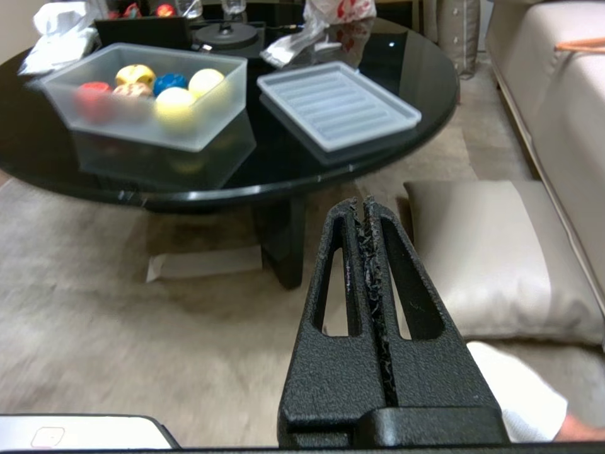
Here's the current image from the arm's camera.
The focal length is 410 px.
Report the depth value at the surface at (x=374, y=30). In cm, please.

Roughly 101.1 cm from the viewpoint.

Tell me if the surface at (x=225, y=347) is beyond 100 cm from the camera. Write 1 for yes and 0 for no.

0

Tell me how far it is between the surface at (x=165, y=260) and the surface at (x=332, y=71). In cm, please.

About 59.7 cm.

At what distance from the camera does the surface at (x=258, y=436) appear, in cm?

The surface at (x=258, y=436) sits about 71.3 cm away.

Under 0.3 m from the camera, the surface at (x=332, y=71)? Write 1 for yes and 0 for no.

0

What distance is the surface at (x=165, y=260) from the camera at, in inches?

It's roughly 40.7 in from the lens.

